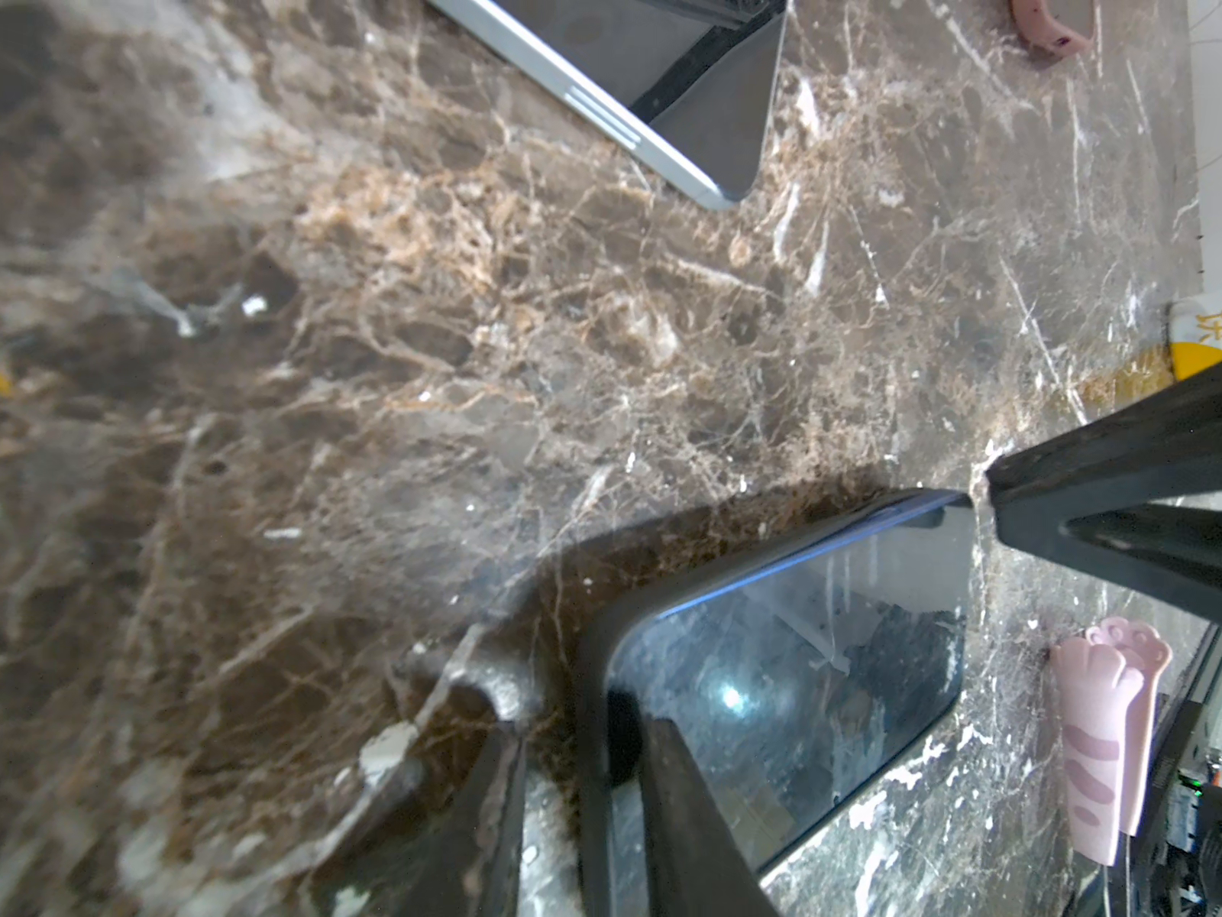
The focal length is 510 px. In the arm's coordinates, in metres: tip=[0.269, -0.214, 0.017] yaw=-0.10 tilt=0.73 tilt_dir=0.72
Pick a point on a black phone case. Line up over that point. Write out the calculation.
Black phone case: at (592, 715)
Spot straight below the gripper: (577, 755)
Offset right in the image ~ 0.002 m
Offset up in the image ~ 0.006 m
Image right, in the arm's axes = (cos(yaw), sin(yaw)) = (cos(-0.10), sin(-0.10)) = (0.995, -0.100)
Image up, in the arm's axes = (-sin(yaw), cos(yaw)) = (0.100, 0.995)
Move = offset right * image right + offset up * image up = 0.002 * (0.995, -0.100) + 0.006 * (0.100, 0.995) = (0.003, 0.006) m
Goal = tip + move = (0.269, -0.214) + (0.003, 0.006) = (0.272, -0.208) m
Length of the move = sqrt(0.003**2 + 0.006**2) = 0.007 m
Lined up before the move (within 0.02 m)? 0.007 < 0.02, so yes
